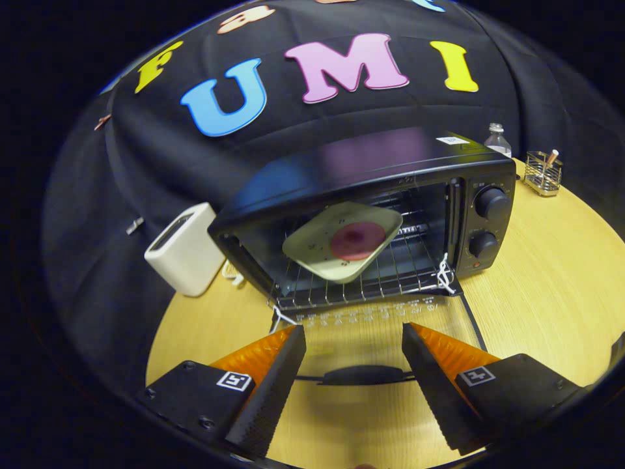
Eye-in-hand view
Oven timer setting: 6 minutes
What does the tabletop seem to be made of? It looks like light-coloured wood.
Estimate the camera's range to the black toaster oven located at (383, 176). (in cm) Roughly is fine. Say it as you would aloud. Sixteen centimetres
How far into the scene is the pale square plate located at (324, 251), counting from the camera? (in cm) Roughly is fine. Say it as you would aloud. Twenty-five centimetres
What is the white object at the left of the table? A white toaster.
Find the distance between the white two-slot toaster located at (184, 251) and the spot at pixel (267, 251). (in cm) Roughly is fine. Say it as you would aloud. Twenty-six centimetres
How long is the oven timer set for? The oven timer is set for 6 minutes.
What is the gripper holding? The gripper isn't holding anything; its jaws are open and empty.
